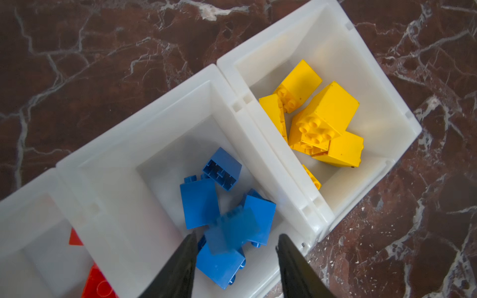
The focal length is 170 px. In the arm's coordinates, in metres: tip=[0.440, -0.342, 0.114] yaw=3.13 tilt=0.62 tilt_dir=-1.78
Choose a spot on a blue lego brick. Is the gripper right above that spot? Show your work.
Blue lego brick: at (222, 168)
Where the gripper would land: (226, 218)
Gap right in the image ≈ -0.004 m
Gap up in the image ≈ 0.042 m
Image right, in the arm's axes = (cos(yaw), sin(yaw)) = (cos(3.13), sin(3.13)) = (-1.000, 0.012)
Image up, in the arm's axes = (-sin(yaw), cos(yaw)) = (-0.012, -1.000)
Move = gap right × image right + gap up × image up = -0.004 × (-1.000, 0.012) + 0.042 × (-0.012, -1.000) = (0.003, -0.042) m
Goal = tip + move = (0.440, -0.342) + (0.003, -0.042) = (0.443, -0.384) m
Distance to move = √(0.003² + (-0.042)²) = 0.042 m
Lined up (within 0.02 m)? 0.042 ≥ 0.02, so no
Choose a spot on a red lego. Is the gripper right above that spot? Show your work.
Red lego: at (73, 240)
Where the gripper would land: (226, 218)
Gap right in the image ≈ -0.140 m
Gap up in the image ≈ -0.019 m
Image right, in the arm's axes = (cos(yaw), sin(yaw)) = (cos(3.13), sin(3.13)) = (-1.000, 0.012)
Image up, in the arm's axes = (-sin(yaw), cos(yaw)) = (-0.012, -1.000)
Move = gap right × image right + gap up × image up = -0.140 × (-1.000, 0.012) + (-0.019) × (-0.012, -1.000) = (0.140, 0.017) m
Goal = tip + move = (0.440, -0.342) + (0.140, 0.017) = (0.580, -0.325) m
Distance to move = √(0.140² + 0.017²) = 0.141 m
Lined up (within 0.02 m)? 0.141 ≥ 0.02, so no
